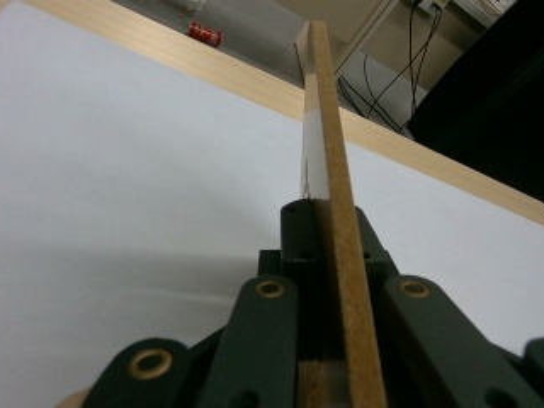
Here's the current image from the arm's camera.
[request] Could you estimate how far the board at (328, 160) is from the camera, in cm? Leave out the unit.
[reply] 8.3
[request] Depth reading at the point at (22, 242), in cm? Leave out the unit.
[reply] 15.0
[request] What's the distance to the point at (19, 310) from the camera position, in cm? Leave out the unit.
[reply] 13.6
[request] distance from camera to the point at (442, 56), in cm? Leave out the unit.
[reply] 160.8
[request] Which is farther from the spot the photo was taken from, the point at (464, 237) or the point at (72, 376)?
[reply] point at (464, 237)
